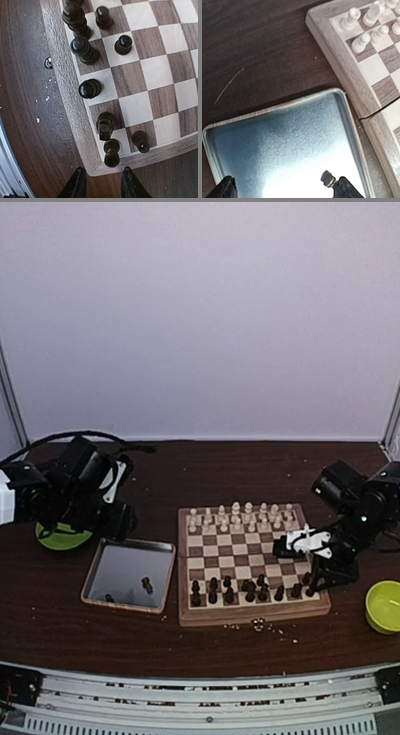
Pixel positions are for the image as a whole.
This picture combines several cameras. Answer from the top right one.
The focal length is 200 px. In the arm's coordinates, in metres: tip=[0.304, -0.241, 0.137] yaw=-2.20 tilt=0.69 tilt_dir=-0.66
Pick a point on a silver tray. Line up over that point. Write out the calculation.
Silver tray: at (266, 137)
Going straight down, the gripper lands at: (282, 159)
Offset right in the image ≈ -0.017 m
Offset up in the image ≈ 0.026 m
Image right, in the arm's axes = (cos(yaw), sin(yaw)) = (cos(-2.20), sin(-2.20)) = (-0.589, -0.808)
Image up, in the arm's axes = (-sin(yaw), cos(yaw)) = (0.808, -0.589)
Move = offset right × image right + offset up × image up = -0.017 × (-0.589, -0.808) + 0.026 × (0.808, -0.589) = (0.031, -0.002) m
Target = tip + move = (0.304, -0.241) + (0.031, -0.002) = (0.335, -0.243) m
Length of the move = √(0.031² + (-0.002)²) = 0.031 m
Lined up already (within 0.02 m)? 0.031 ≥ 0.02, so no
